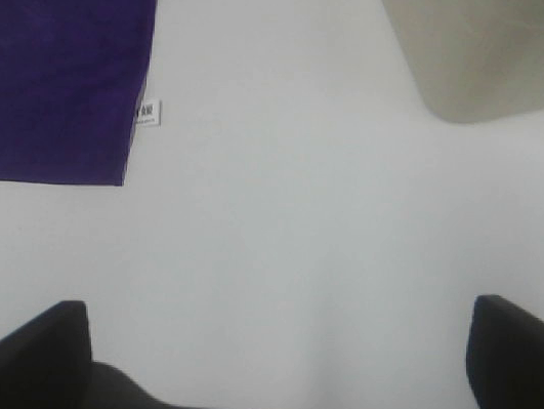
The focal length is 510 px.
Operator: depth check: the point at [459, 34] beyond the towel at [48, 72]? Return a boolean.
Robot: False
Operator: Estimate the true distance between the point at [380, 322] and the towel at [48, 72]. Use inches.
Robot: 12.6
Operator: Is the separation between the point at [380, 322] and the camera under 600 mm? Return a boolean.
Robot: True
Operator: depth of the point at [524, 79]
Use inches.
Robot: 13.7
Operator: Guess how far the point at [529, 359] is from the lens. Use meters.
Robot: 0.096
